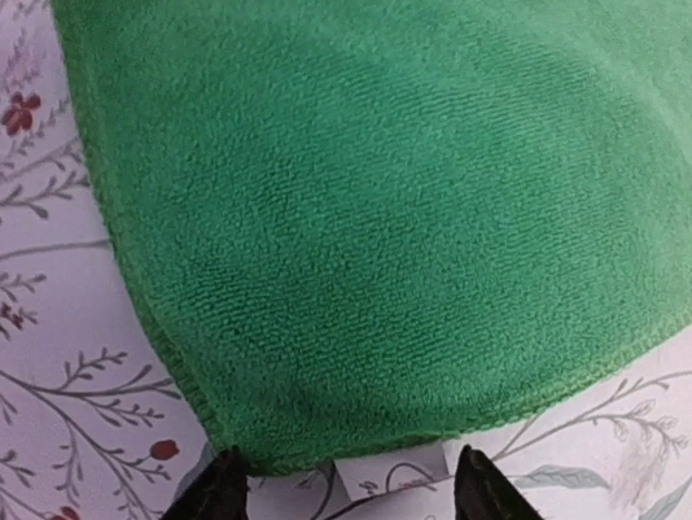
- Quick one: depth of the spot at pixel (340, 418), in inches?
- 3.8 in
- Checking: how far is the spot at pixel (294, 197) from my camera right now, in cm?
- 9.6 cm
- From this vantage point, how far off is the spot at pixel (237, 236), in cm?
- 9.6 cm
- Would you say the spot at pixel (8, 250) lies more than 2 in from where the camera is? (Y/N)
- Y
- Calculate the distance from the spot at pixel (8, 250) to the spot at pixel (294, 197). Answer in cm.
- 8.5 cm
